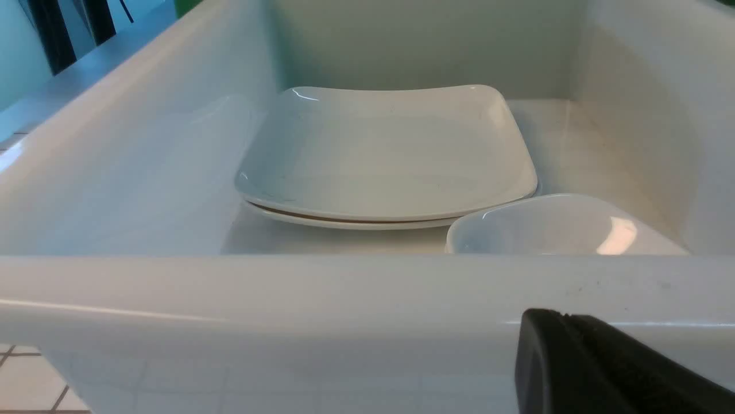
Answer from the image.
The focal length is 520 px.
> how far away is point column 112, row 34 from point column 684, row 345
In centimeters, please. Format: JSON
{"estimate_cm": 114.5}
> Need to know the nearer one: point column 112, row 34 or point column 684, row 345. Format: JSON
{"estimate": "point column 684, row 345"}
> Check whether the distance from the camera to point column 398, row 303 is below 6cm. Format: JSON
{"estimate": false}
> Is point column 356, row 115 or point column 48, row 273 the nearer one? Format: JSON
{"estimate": "point column 48, row 273"}
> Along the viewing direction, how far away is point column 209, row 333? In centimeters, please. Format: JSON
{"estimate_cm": 12.5}
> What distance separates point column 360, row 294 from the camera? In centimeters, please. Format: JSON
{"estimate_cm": 12.8}
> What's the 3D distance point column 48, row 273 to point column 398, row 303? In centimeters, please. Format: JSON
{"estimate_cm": 9.5}
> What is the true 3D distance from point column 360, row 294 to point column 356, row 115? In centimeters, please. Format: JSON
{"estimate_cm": 42.5}
